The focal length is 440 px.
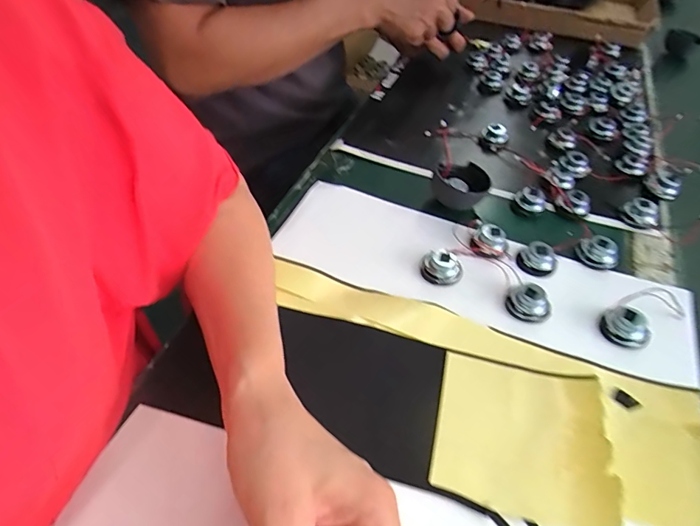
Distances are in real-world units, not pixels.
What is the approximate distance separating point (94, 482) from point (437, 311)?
26.9 cm

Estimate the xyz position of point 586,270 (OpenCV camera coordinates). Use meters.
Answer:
(0.229, 0.007, 0.422)

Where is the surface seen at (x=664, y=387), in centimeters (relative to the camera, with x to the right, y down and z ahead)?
(24.0, 9.5, 33.3)

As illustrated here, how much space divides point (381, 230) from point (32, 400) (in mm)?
319

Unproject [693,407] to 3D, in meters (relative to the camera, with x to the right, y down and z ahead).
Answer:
(0.249, 0.104, 0.316)

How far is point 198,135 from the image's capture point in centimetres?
31.6

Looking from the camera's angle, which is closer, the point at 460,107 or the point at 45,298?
the point at 45,298

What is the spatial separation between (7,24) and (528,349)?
373 mm

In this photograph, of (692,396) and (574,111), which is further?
(574,111)

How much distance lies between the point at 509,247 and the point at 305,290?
0.204 meters

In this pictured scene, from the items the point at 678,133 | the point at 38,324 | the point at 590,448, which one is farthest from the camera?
the point at 678,133

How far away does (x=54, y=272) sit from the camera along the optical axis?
20.3 centimetres

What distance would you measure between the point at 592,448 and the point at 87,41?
37.7 centimetres

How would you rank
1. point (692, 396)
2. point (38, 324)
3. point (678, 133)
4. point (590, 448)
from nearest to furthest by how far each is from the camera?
point (38, 324), point (590, 448), point (692, 396), point (678, 133)

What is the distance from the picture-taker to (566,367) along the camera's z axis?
0.341 metres

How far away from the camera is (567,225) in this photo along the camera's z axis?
1.534 ft

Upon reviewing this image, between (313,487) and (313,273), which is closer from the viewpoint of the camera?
(313,487)

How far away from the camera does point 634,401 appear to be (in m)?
0.325

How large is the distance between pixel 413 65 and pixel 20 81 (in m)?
0.630

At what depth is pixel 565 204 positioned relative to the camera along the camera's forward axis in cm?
47.4

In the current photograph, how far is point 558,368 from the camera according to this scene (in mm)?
340

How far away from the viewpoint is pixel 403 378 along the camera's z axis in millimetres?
353

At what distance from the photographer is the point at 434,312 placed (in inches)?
14.32
